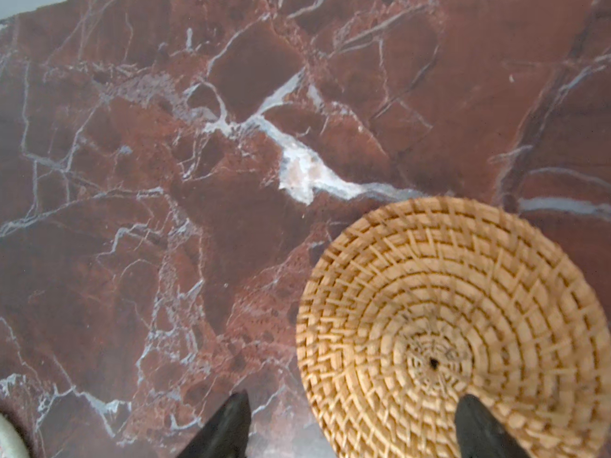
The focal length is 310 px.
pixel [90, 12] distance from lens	20.1 centimetres.
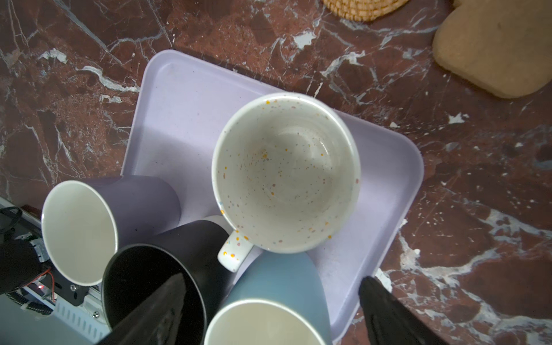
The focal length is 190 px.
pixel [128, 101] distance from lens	25.2 centimetres.
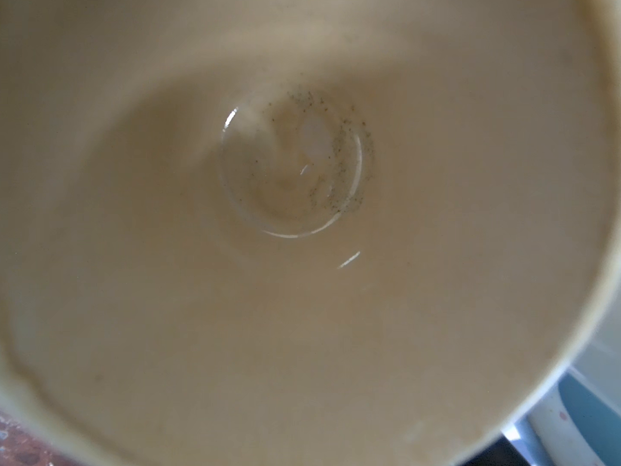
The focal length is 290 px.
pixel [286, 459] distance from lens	5.1 centimetres.
